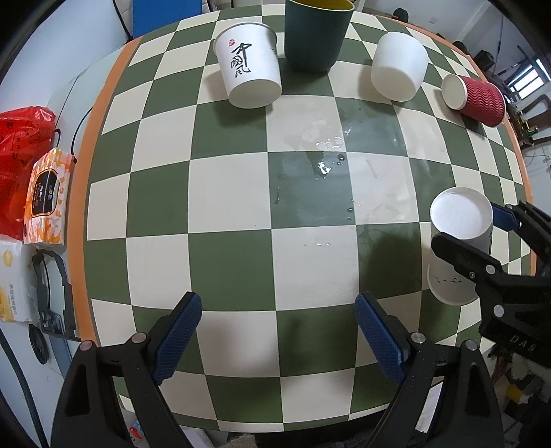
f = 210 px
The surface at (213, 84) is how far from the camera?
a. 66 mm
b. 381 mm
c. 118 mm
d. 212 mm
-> d. 212 mm
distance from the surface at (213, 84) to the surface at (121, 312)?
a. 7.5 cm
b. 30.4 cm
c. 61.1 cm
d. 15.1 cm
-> b. 30.4 cm
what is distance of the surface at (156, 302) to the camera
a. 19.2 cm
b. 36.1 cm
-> a. 19.2 cm
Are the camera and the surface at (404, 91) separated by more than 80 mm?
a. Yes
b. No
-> a. Yes
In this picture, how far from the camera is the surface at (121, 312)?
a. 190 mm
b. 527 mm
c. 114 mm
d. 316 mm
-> a. 190 mm
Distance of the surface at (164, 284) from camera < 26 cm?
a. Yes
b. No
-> a. Yes
